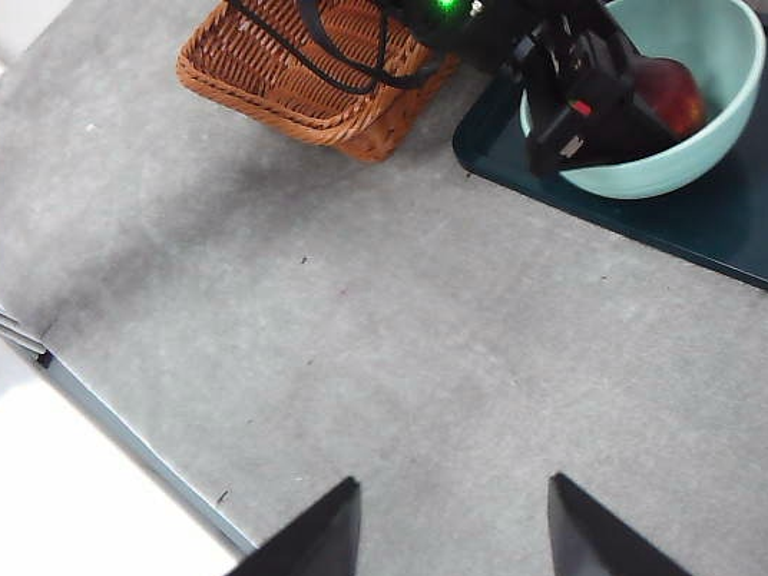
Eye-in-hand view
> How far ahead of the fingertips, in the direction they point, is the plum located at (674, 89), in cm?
23 centimetres in the pointing direction.
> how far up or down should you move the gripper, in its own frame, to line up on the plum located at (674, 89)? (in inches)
It's 3 inches up in the gripper's frame.
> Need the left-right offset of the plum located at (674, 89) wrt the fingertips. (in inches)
About 4 inches to the right, I think.
